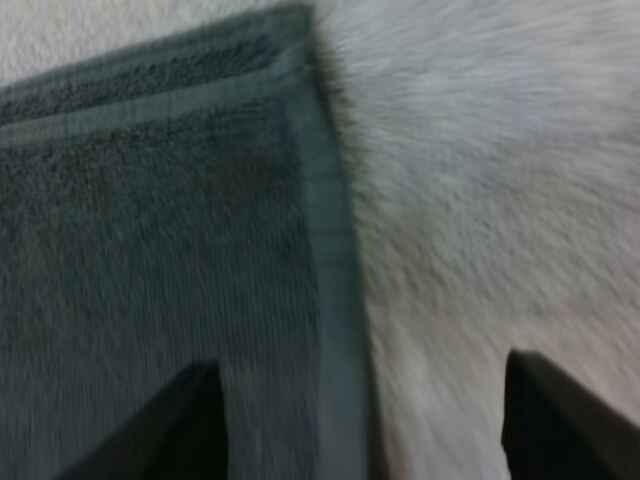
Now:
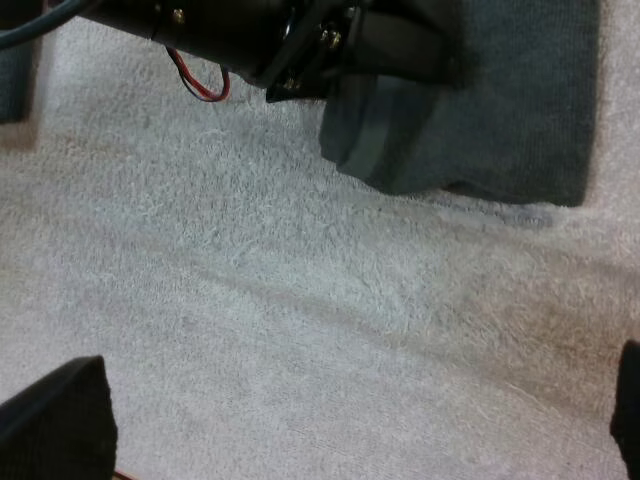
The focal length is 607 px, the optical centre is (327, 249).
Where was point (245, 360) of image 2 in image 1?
out of view
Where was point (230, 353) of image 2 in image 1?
out of view
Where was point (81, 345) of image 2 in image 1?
out of view
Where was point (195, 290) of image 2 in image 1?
out of view
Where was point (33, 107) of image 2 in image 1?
out of view
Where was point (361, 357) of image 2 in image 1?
out of view
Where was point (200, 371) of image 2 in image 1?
out of view
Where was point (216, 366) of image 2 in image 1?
out of view
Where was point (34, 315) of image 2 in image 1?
out of view
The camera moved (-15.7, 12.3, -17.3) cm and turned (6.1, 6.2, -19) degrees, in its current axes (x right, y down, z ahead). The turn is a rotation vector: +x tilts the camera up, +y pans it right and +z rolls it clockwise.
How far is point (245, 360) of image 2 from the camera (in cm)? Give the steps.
Match in image 1: out of view, so can't triangulate
Depth ~ 39.7 cm
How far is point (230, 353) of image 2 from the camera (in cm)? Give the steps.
Match in image 1: out of view, so can't triangulate
Depth ~ 40.2 cm
